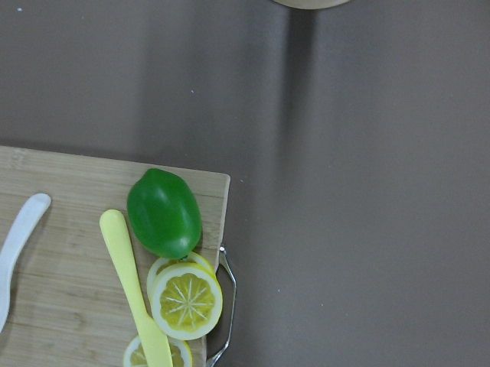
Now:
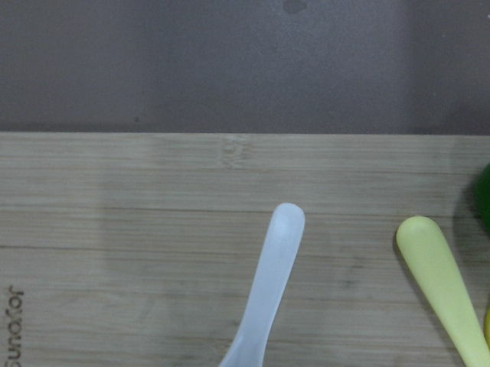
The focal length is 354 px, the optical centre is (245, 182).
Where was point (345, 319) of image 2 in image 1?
[70, 266]
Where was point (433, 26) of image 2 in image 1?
[157, 94]
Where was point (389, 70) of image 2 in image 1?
[127, 119]
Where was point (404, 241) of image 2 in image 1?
[103, 223]
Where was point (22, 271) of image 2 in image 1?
out of view
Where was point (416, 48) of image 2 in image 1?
[145, 107]
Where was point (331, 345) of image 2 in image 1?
[60, 280]
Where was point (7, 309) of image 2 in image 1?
out of view
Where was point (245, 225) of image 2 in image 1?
[19, 204]
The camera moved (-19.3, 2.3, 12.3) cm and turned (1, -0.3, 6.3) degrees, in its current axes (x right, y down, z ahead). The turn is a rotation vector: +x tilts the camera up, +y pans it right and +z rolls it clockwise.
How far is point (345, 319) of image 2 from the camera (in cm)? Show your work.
In image 1: (70, 266)
Lens distortion: small
Corrected for the turn = (70, 266) rotated by (-1, 0.3, -6.3) degrees = (82, 291)
Shift in x = 82 - 345 = -263 px
Pixels from centre = 82 - 245 = -163 px
Depth = (focal length * move right - pixels from centre * move ahead) / shift = (354 * (-19.3) - (-163) * 12.3) / (-263) = (-6832.2 - (-2004.9)) / (-263) = -4827.3 / (-263) = 18.4 cm
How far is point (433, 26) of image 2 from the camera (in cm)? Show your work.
In image 1: (157, 94)
Lens distortion: small
Corrected for the turn = (157, 94) rotated by (-1, 0.3, -6.3) degrees = (151, 111)
Shift in x = 151 - 433 = -282 px
Pixels from centre = 151 - 245 = -94 px
Depth = (focal length * move right - pixels from centre * move ahead) / shift = (354 * (-19.3) - (-94) * 12.3) / (-282) = (-6832.2 - (-1156.2)) / (-282) = -5676 / (-282) = 20.1 cm
